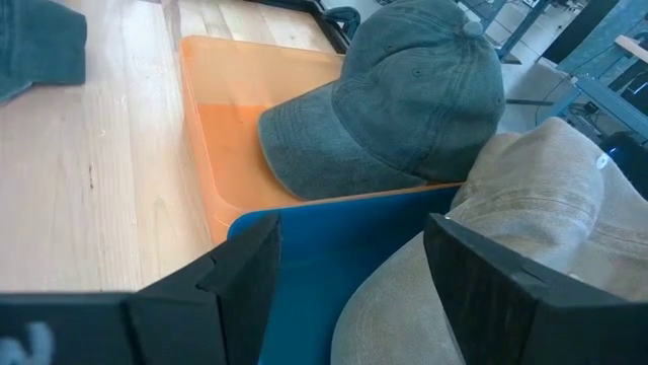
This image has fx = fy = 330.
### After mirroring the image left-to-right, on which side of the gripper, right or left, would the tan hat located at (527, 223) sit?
left

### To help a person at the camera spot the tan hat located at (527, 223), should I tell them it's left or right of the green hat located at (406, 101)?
right

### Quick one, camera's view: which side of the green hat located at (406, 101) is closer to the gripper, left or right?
left

